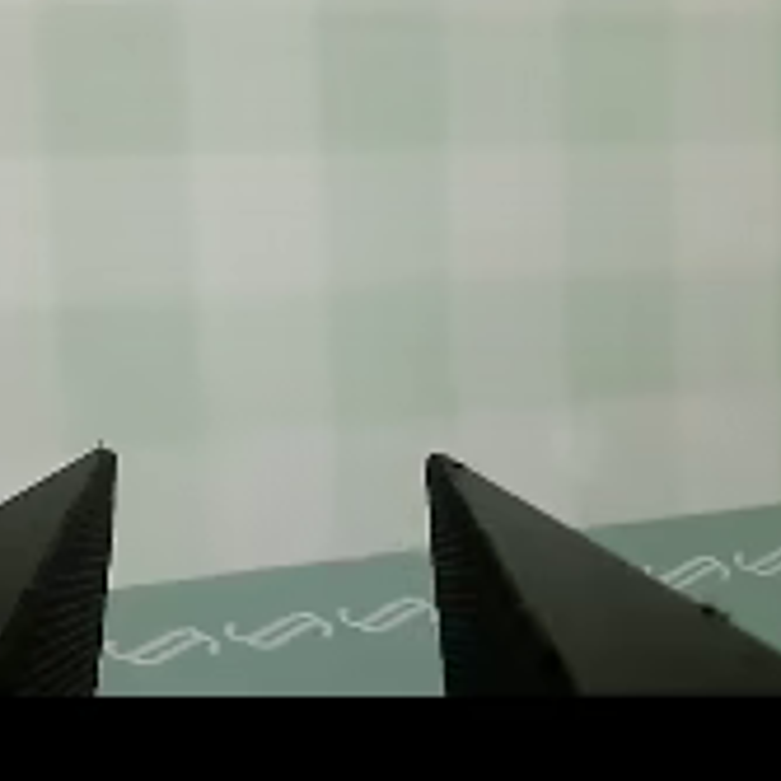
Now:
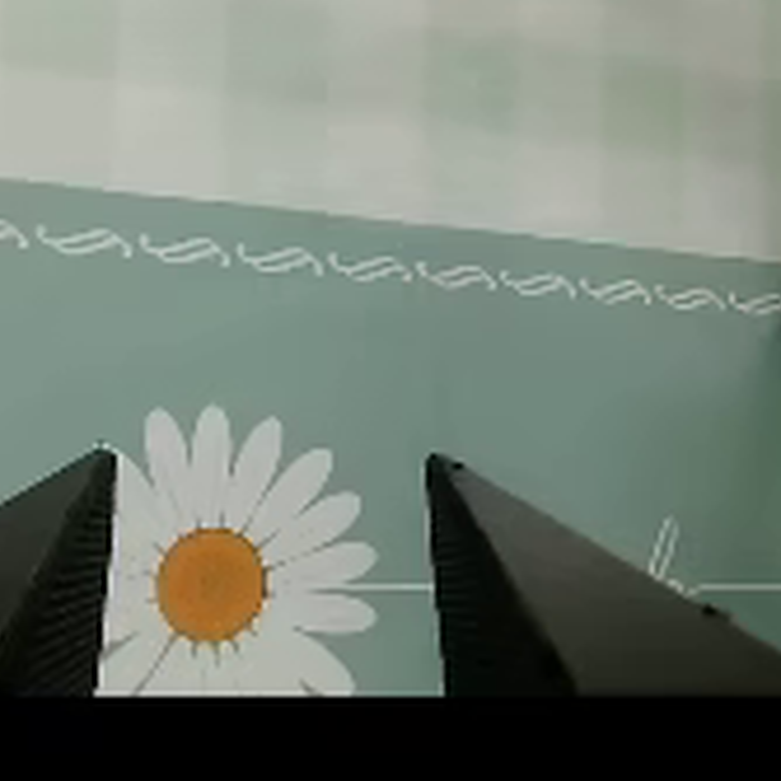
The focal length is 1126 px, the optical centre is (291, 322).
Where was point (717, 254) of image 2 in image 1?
[723, 510]
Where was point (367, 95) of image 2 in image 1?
[262, 410]
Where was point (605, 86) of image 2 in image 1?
[577, 327]
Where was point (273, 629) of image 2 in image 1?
out of view
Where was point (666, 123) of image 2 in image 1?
[657, 359]
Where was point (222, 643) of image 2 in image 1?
out of view
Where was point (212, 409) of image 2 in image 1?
out of view
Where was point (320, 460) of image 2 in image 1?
out of view
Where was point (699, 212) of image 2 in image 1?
[699, 463]
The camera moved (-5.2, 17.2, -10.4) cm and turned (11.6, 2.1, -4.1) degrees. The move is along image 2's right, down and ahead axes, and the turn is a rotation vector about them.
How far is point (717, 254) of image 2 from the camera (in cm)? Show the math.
Match in image 1: (723, 510)
Lens distortion: small
With the camera's turn undone = (723, 510) rotated by (-11.6, -2.1, 4.1) degrees = (677, 783)
Disparity in y = 783 - 254 = 529 px
Pixels from centre = 783 - 322 = 461 px
Depth = (focal length × move down - pixels from centre × move ahead) / disparity = (1126 × 17.2 - 461 × (-10.4)) / 529 = (19367.2 - (-4794.4)) / 529 = 24161.6 / 529 = 45.7 cm
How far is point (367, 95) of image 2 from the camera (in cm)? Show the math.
Match in image 1: (262, 410)
Lens distortion: small
With the camera's turn undone = (262, 410) rotated by (-11.6, -2.1, 4.1) degrees = (204, 643)
Disparity in y = 643 - 95 = 548 px
Pixels from centre = 643 - 322 = 321 px
Depth = (focal length × move down - pixels from centre × move ahead) / disparity = (1126 × 17.2 - 321 × (-10.4)) / 548 = (19367.2 - (-3338.4)) / 548 = 22705.6 / 548 = 41.4 cm
